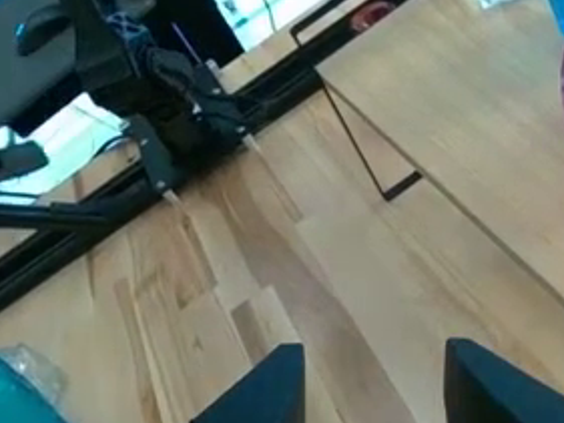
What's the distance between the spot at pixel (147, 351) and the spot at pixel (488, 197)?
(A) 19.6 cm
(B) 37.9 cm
(B)

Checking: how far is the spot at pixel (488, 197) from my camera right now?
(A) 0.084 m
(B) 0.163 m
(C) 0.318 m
(C)

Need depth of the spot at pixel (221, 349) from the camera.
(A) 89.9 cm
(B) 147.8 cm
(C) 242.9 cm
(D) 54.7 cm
(D)

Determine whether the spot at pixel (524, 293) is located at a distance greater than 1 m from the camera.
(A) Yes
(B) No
(B)

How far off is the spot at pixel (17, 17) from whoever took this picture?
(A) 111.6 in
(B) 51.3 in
(B)

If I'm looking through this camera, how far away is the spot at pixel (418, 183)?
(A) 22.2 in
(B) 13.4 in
(A)

